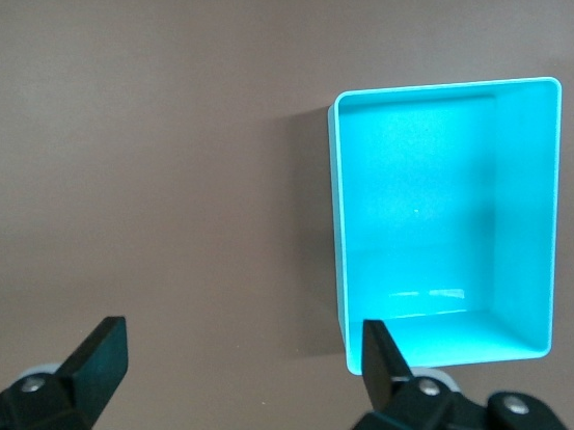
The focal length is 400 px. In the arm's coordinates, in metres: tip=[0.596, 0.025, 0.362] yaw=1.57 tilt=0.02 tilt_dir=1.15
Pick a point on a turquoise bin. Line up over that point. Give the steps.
Turquoise bin: pixel (445, 167)
Where the gripper would land: (258, 193)
Gap right in the picture ≈ 0.247 m
Gap up in the picture ≈ 0.030 m
Picture right, in the arm's axes = (cos(yaw), sin(yaw)) = (cos(1.57), sin(1.57)) = (0.001, 1.000)
Picture up, in the arm's axes = (-sin(yaw), cos(yaw)) = (-1.000, 0.001)
Move = gap right × picture right + gap up × picture up = 0.247 × (0.001, 1.000) + 0.030 × (-1.000, 0.001) = (-0.030, 0.247) m
Target = tip + move = (0.596, 0.025) + (-0.030, 0.247) = (0.566, 0.272) m
Distance to move = √((-0.030)² + 0.247²) = 0.249 m
Lined up before moving (within 0.02 m)? 0.249 ≥ 0.02, so no
